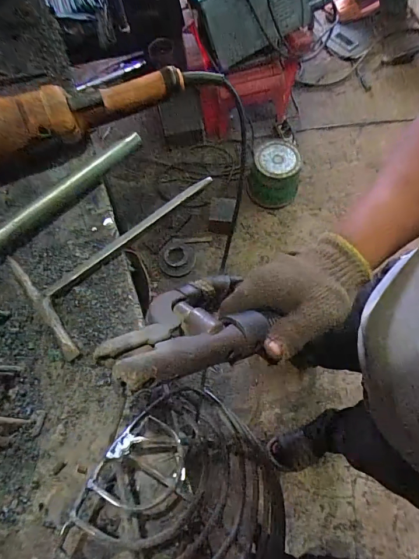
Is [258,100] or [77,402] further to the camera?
[258,100]

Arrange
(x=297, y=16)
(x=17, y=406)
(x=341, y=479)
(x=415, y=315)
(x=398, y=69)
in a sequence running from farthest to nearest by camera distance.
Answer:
1. (x=398, y=69)
2. (x=297, y=16)
3. (x=341, y=479)
4. (x=17, y=406)
5. (x=415, y=315)

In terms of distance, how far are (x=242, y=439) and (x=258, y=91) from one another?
1432 mm

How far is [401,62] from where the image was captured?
1630 millimetres

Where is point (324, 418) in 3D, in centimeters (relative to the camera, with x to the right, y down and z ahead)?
(34.1, 41.2, 105.5)

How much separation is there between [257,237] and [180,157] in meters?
0.46

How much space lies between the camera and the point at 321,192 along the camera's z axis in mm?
1441

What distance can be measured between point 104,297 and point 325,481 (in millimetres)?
1039

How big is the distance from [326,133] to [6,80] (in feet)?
4.53

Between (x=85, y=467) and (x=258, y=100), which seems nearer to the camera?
(x=85, y=467)

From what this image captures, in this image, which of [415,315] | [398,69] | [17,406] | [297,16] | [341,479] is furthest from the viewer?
[398,69]

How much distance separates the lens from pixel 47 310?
33.6 centimetres

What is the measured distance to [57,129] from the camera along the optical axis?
37.9cm

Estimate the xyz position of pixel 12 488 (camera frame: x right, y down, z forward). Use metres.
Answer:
(-0.163, 0.173, 0.294)

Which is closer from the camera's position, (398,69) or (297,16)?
(297,16)

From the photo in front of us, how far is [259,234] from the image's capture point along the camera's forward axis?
4.525 feet

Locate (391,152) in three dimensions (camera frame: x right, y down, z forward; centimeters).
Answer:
(77.0, -54.0, 150.5)

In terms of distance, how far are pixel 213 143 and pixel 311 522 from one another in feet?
4.61

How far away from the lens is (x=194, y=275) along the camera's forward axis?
4.222 feet

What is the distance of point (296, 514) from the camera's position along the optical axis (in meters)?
1.04

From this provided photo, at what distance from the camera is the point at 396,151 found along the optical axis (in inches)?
59.27

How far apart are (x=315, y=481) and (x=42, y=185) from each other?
43.45 inches

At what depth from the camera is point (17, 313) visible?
0.35 m
